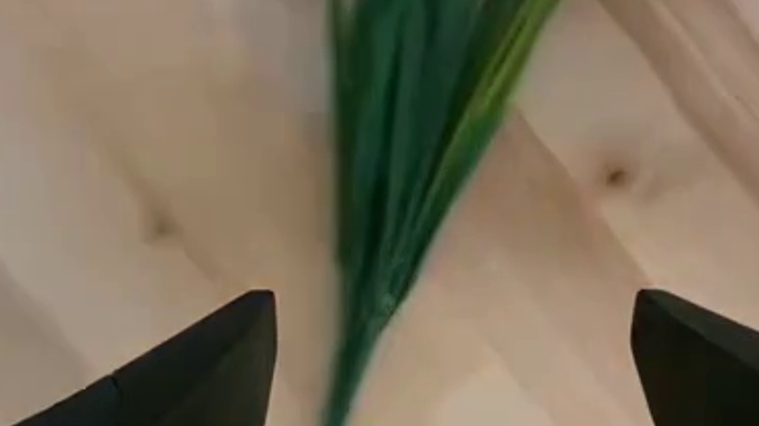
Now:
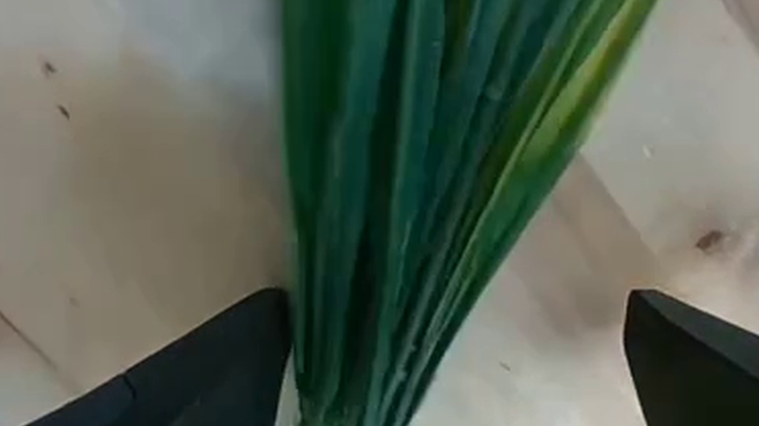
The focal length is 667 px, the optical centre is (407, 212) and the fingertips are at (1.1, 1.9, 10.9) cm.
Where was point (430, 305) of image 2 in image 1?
[415, 213]
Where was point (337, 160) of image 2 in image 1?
[369, 120]
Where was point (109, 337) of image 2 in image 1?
[231, 238]
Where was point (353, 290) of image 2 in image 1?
[372, 205]
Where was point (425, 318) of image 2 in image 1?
[412, 222]
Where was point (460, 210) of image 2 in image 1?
[432, 154]
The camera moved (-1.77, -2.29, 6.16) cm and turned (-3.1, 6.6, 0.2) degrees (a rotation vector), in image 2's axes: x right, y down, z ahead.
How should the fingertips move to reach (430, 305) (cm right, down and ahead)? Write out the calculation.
In image 1: (415, 213)
Lens distortion: small
Without the rotation = (415, 213) rotated by (3.1, -6.6, -0.2) degrees = (338, 177)
Disparity in y = 177 - 305 = -128 px
Pixels from centre = 177 - 212 = -35 px
Depth = (focal length * move down - pixels from centre * move ahead) / disparity = (667 * (-2.29) - (-35) * 6.16) / (-128) = (-1527.43 - (-215.6)) / (-128) = -1311.83 / (-128) = 10.2 cm
Right of the camera = (x - centre x) * depth / focal length = (430 - 407) * 10.2 / 667 = 0.4 cm
Down from the camera = (y - centre y) * depth / focal length = (305 - 212) * 10.2 / 667 = 1.4 cm
Offset = (right, down, depth) - fingertips = (0.4, 1.4, 10.2) - (1.1, 1.9, 10.9) = (-0.7, -0.5, -0.7) cm
Between the fingers? yes
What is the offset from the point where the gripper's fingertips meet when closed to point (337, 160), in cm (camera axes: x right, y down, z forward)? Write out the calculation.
In image 1: (369, 120)
Lens distortion: small
Without the rotation = (369, 120) rotated by (3.1, -6.6, -0.2) degrees = (290, 82)
Disparity in y = 82 - 160 = -78 px
Pixels from centre = 82 - 212 = -130 px
Depth = (focal length * move down - pixels from centre * move ahead) / disparity = (667 * (-2.29) - (-130) * 6.16) / (-78) = (-1527.43 - (-800.8)) / (-78) = -726.63 / (-78) = 9.3 cm
Right of the camera = (x - centre x) * depth / focal length = (337 - 407) * 9.3 / 667 = -1.0 cm
Down from the camera = (y - centre y) * depth / focal length = (160 - 212) * 9.3 / 667 = -0.7 cm
Offset = (right, down, depth) - fingertips = (-1.0, -0.7, 9.3) - (1.1, 1.9, 10.9) = (-2.1, -2.6, -1.6) cm
Between the fingers? no
